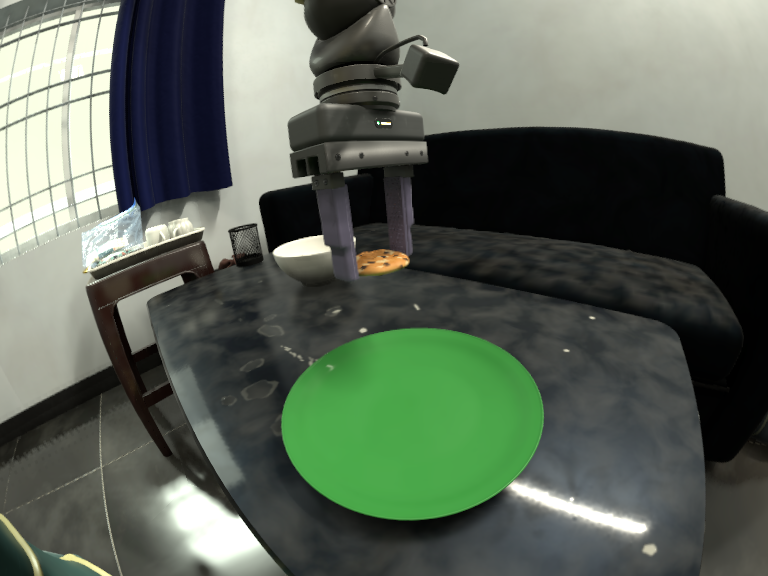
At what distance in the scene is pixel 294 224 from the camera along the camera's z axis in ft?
3.40

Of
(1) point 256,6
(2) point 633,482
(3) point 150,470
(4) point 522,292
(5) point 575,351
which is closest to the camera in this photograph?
(2) point 633,482

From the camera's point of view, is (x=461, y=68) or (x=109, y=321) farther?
(x=461, y=68)

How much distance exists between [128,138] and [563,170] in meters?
1.59

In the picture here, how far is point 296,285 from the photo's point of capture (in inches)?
20.12

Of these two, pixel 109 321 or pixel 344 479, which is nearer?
pixel 344 479

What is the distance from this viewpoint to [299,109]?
1.29 metres

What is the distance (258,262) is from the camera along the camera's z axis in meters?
0.69

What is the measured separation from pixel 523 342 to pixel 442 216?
34.24 inches

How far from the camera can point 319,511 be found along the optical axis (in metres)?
0.14

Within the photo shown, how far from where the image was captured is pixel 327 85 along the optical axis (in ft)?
0.55

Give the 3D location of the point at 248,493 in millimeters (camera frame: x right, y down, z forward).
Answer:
(-92, 139, 146)

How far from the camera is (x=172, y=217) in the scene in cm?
96.9

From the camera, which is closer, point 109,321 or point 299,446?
point 299,446

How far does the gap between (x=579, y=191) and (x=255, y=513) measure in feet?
3.42

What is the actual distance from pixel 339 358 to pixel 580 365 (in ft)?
0.78

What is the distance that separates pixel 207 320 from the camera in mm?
403

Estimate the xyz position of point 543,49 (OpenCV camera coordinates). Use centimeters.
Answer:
(65.2, -97.6, 76.8)

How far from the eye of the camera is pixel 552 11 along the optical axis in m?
0.65

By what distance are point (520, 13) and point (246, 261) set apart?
1.45 meters

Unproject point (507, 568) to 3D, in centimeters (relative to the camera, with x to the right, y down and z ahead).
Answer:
(6.5, 14.7, 9.0)

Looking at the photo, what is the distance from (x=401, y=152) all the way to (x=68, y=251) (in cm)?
130.8

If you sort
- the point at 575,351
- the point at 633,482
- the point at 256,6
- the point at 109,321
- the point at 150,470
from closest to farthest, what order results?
the point at 633,482 → the point at 575,351 → the point at 109,321 → the point at 150,470 → the point at 256,6
